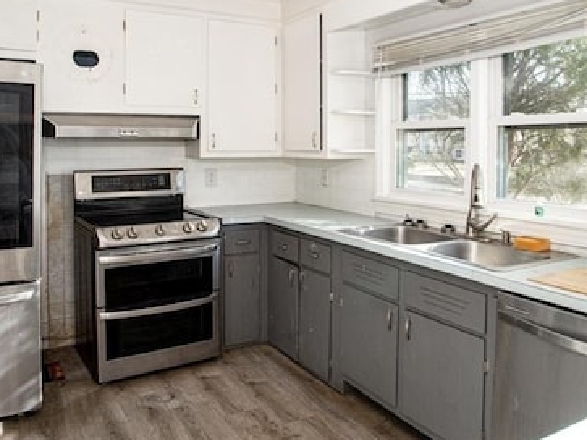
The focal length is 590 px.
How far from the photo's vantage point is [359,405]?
303 cm

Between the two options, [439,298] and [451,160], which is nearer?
[439,298]

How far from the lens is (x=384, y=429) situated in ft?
9.17

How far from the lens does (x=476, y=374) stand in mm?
2301

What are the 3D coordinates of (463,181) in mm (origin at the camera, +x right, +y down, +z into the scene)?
(915, -208, 3202)

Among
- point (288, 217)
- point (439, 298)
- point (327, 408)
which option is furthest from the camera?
point (288, 217)

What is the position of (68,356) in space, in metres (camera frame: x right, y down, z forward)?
(-1.39, 0.84, 3.64)

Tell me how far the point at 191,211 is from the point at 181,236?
59 cm

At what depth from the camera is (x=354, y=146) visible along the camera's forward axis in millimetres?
3773

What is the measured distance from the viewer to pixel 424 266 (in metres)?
2.46

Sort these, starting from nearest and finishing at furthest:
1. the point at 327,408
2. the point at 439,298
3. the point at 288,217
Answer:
the point at 439,298 → the point at 327,408 → the point at 288,217

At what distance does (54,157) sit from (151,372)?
1.48 meters

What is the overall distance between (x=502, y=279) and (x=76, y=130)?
2437mm

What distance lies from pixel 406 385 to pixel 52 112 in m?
2.43

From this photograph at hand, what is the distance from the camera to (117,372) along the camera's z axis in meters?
3.24

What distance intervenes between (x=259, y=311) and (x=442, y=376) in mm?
1595

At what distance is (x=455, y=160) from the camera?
325 cm

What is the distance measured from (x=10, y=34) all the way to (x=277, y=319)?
227 centimetres

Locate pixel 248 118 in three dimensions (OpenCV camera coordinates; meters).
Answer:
(-0.31, -0.69, 3.97)

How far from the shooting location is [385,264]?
8.96 ft

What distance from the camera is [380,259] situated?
276cm

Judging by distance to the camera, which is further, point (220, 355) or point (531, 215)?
point (220, 355)

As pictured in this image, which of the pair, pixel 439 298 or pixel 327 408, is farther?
pixel 327 408
